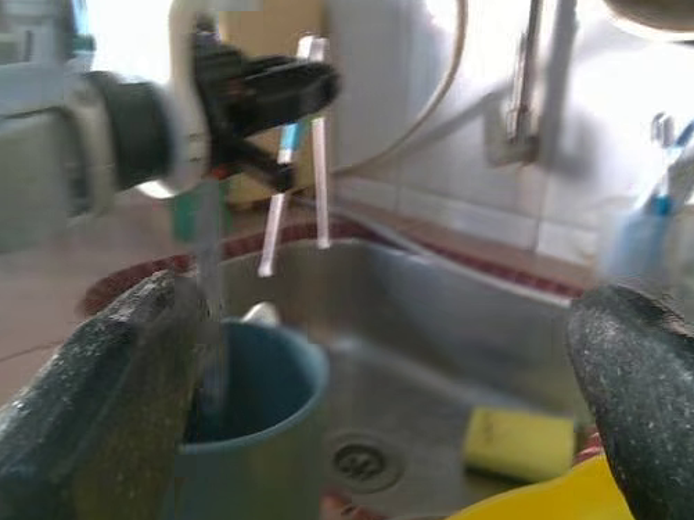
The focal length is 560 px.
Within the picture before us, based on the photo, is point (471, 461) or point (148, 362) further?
point (471, 461)

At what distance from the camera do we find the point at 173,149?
0.219 m

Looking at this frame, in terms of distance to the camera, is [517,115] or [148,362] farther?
[517,115]

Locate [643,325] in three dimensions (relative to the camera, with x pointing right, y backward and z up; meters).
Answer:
(0.041, -0.076, -0.009)

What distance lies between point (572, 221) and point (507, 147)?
0.108 metres

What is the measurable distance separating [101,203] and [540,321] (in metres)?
0.414

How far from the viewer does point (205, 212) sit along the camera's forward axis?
8.67 inches

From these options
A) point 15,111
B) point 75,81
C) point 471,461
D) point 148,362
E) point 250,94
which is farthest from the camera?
point 471,461

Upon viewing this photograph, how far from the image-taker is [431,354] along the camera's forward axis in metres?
0.612

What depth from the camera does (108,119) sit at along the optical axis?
0.202 m

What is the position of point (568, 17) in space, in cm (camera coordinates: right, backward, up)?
(20.8, -52.2, 22.7)

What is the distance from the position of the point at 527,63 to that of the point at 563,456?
1.192ft

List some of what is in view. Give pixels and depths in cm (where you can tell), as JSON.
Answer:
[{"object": "brush", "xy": [286, 140]}, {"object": "mug", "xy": [252, 458], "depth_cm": 16.5}]

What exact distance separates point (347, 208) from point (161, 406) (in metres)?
0.646

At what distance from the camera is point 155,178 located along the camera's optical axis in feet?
0.739

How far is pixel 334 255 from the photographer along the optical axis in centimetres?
65.3

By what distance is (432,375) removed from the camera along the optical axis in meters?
0.610

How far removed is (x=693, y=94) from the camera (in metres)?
0.469
